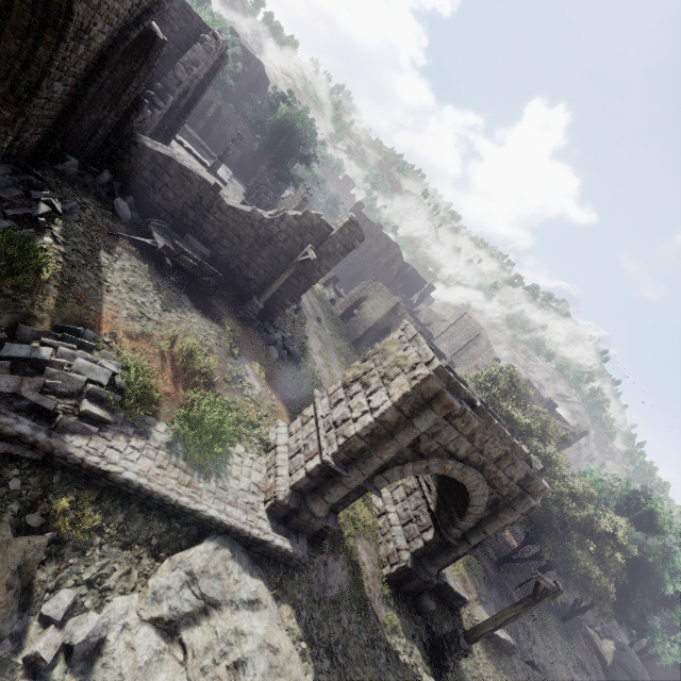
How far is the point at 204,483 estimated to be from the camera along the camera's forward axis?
8.29m

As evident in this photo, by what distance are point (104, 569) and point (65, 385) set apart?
360 centimetres

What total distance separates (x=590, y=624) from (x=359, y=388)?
4919 centimetres

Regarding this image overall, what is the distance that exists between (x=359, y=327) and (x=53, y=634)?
2911 centimetres

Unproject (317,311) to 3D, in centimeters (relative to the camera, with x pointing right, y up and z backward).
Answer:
(-206, 264, -3070)

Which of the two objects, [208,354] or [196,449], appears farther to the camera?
[208,354]

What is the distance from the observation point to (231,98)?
47.0m

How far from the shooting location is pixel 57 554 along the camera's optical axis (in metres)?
5.81

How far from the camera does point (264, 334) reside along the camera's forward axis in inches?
672

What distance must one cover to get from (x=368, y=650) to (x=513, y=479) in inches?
249

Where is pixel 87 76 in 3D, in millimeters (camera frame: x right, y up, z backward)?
(-6703, 7013, -9031)

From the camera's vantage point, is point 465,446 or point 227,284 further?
point 227,284

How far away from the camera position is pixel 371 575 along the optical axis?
1132 cm

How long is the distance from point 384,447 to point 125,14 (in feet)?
41.6

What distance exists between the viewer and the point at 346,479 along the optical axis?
9.12 metres

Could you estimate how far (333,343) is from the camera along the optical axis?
27016mm

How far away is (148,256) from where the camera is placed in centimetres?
1277

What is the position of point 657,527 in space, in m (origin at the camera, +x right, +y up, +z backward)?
(24.97, -14.73, -26.86)

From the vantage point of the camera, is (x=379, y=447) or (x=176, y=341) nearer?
(x=379, y=447)

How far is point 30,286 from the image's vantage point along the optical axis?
25.5 ft

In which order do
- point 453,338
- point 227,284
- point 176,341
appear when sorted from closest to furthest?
point 176,341 < point 227,284 < point 453,338

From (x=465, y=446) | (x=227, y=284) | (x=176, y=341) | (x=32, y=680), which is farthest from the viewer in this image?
(x=227, y=284)

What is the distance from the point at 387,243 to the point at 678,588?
5113 centimetres
